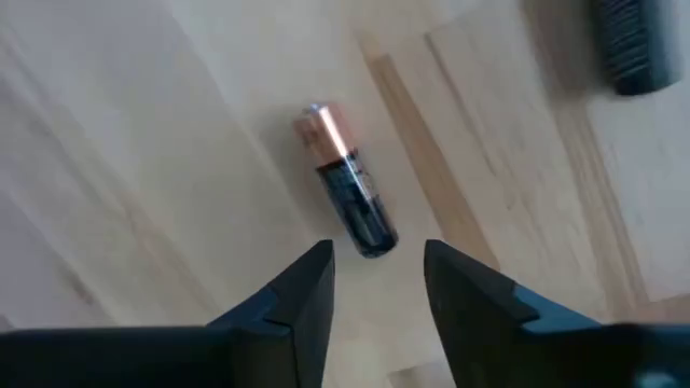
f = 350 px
What's the z-distance of the surface at [609, 308] from the camera? Reply in plain English.
Along the camera's viewing axis, the surface at [609, 308] is 12.4 cm out.
Straight-line distance, the surface at [609, 308] to the surface at [191, 135]? Reply in plain English.
A string stretched from the surface at [609, 308] to the surface at [191, 135] would measure 15.6 cm.
Give me the range from the camera to the surface at [191, 135]. Reply in plain English.
Along the camera's viewing axis, the surface at [191, 135] is 11.2 cm out.
How much further from the lens than the surface at [403, 61] is the surface at [570, 281]? Reply in plain English.
The extra depth of the surface at [570, 281] over the surface at [403, 61] is 2.1 cm.
How far is the surface at [403, 61] from the surface at [60, 83]? Reply in plain English.
A straight line from the surface at [403, 61] to the surface at [60, 83] would be 10.7 cm long.
